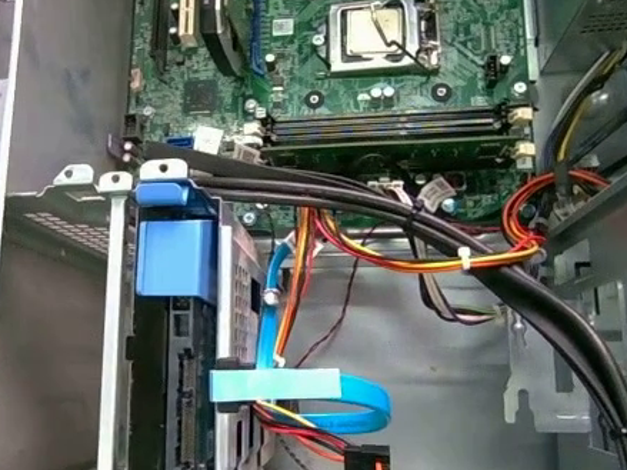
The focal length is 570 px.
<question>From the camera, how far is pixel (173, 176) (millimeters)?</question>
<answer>196 millimeters</answer>
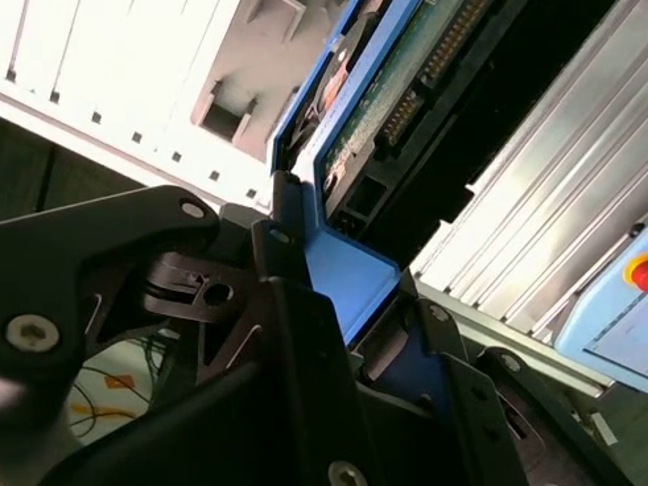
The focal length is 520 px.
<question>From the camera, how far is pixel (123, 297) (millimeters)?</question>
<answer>100 millimeters</answer>
